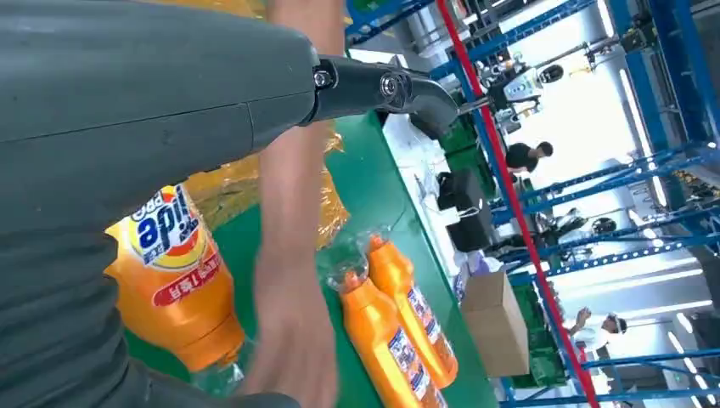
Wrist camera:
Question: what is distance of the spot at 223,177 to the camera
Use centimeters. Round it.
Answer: 40

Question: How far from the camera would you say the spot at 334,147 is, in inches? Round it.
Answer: 25

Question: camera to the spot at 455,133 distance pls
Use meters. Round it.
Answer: 2.48

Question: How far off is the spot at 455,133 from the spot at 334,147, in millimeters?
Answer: 2001

